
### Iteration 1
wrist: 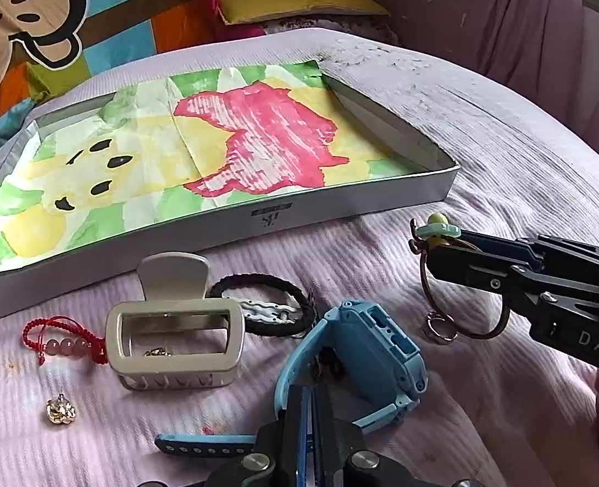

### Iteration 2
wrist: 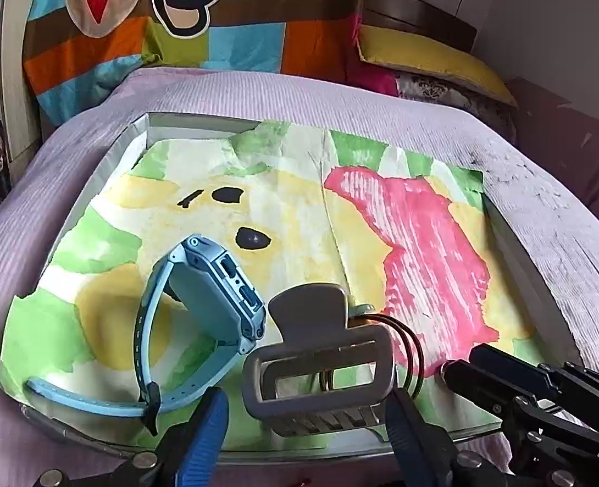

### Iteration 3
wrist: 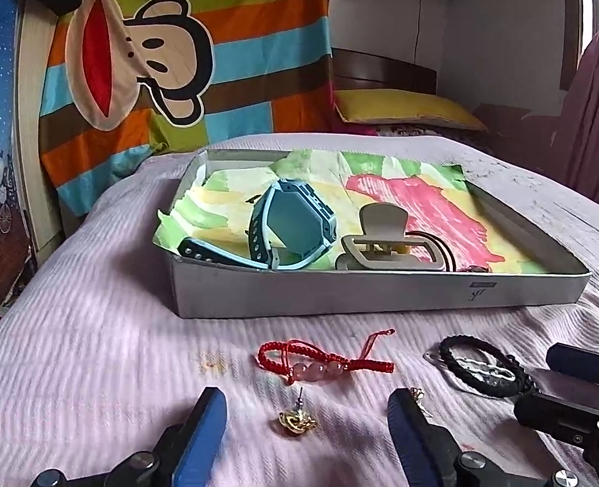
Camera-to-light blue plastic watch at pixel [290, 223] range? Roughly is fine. Relative to the camera, the light blue plastic watch at pixel [290, 223] sits at a depth of 22 centimeters.
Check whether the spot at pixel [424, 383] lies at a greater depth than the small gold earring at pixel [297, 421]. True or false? true
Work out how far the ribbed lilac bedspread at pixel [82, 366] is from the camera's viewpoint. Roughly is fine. The ribbed lilac bedspread at pixel [82, 366] appears at a camera distance of 11 centimeters.
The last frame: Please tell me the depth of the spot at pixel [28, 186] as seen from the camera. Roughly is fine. The spot at pixel [28, 186] appears at a camera distance of 95 centimeters.
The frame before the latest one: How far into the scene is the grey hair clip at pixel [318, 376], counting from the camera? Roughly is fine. From where the picture was taken, the grey hair clip at pixel [318, 376] is about 14 centimeters away.
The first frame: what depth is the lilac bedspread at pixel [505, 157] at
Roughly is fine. The lilac bedspread at pixel [505, 157] lies at roughly 30 centimeters from the camera.
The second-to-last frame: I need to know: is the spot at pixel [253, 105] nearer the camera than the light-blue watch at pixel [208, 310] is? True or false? false
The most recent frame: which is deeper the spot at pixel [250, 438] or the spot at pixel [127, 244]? As for the spot at pixel [250, 438] and the spot at pixel [127, 244], the farther away is the spot at pixel [127, 244].
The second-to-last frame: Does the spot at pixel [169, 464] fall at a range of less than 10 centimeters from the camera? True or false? true
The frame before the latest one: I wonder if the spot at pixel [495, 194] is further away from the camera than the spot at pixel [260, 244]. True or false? true
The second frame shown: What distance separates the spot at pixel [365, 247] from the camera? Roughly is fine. From where the picture was taken, the spot at pixel [365, 247] is about 25 centimeters away.
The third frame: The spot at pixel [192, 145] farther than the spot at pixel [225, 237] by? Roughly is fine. The spot at pixel [192, 145] is more remote from the camera than the spot at pixel [225, 237] by 104 centimeters.
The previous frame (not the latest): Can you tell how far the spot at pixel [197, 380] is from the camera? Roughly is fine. The photo places the spot at pixel [197, 380] at a depth of 13 centimeters.
